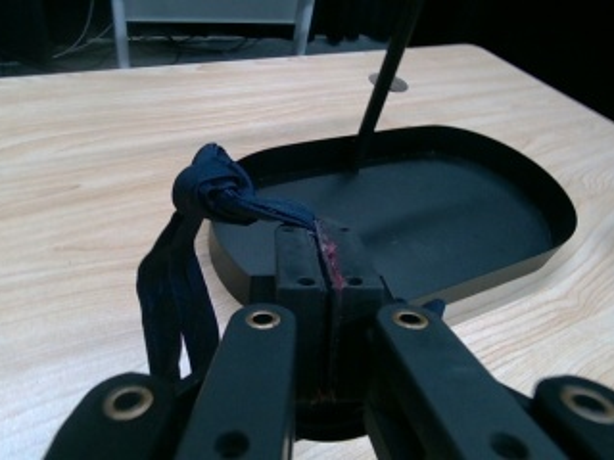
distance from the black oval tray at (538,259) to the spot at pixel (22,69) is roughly 181.4 cm
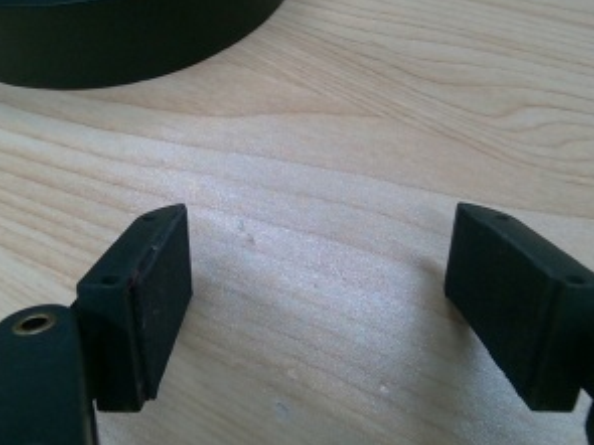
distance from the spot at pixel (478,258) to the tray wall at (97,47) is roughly 11.4 cm
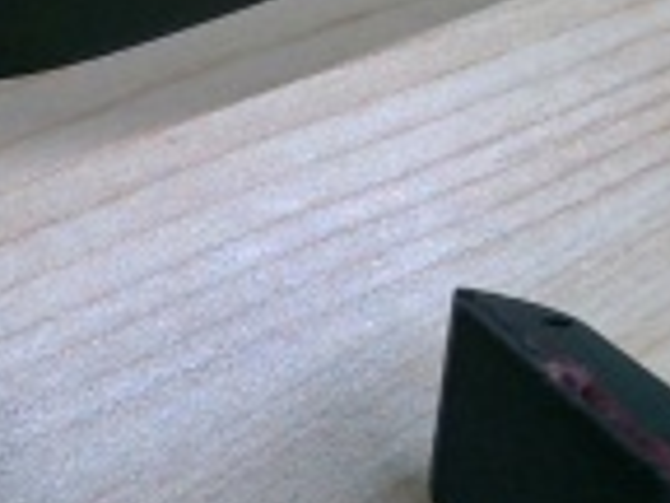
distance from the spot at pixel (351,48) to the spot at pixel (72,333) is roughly 5.9 cm
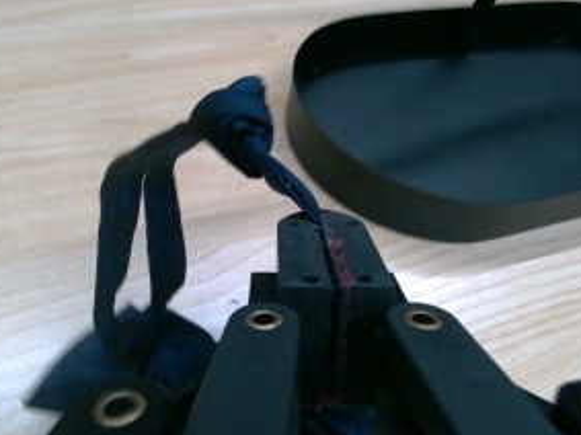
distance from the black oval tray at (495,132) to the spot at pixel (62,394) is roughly 25.7 cm
